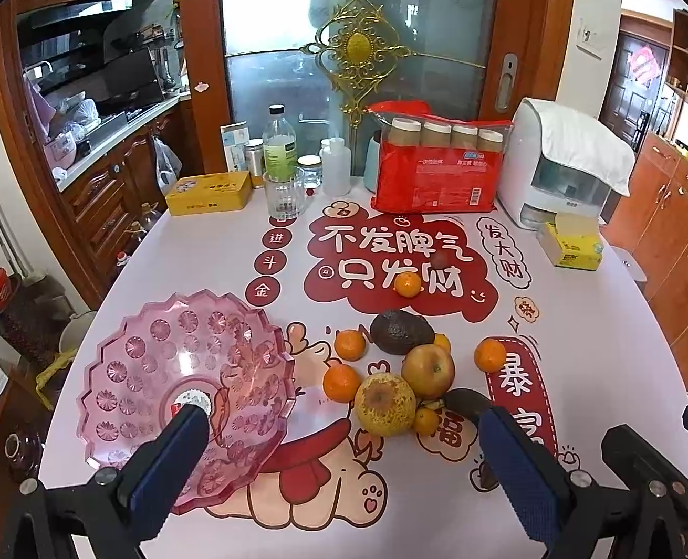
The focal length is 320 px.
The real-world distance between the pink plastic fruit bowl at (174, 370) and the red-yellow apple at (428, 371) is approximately 32.9 centimeters.
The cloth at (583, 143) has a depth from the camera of 48.9 centimeters.
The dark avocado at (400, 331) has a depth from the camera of 39.7 centimeters.
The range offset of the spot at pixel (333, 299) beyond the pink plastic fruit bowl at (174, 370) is 11.4 centimeters.
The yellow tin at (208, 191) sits 64.8 centimeters from the camera.
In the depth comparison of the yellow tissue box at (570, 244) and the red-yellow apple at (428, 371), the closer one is the red-yellow apple.
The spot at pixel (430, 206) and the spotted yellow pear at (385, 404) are 47.2 centimeters apart.
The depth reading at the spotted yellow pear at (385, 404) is 31.7 centimeters.
